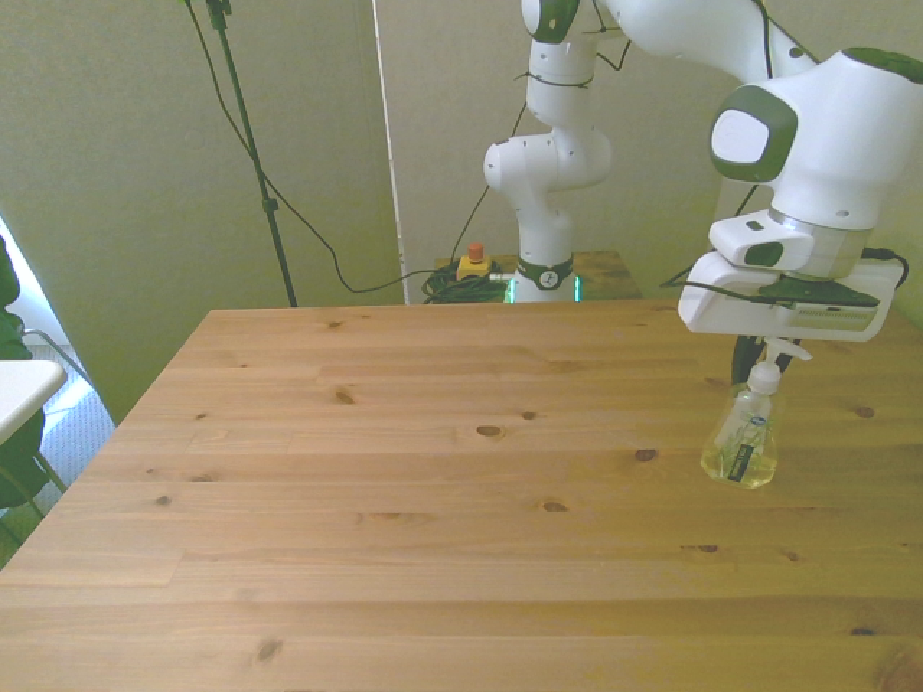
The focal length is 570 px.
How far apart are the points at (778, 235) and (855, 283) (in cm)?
10.5
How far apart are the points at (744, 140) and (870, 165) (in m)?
0.106
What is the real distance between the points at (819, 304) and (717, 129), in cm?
19.9
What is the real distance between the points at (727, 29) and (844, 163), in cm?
26.9
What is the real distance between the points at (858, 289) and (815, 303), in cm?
3.9
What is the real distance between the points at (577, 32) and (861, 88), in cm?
44.7
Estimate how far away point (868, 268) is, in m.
0.544
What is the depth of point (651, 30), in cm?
65.4
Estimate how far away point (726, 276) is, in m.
0.531
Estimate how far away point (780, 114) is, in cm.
49.9
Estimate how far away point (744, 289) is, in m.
0.549
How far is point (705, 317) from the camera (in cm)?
56.2
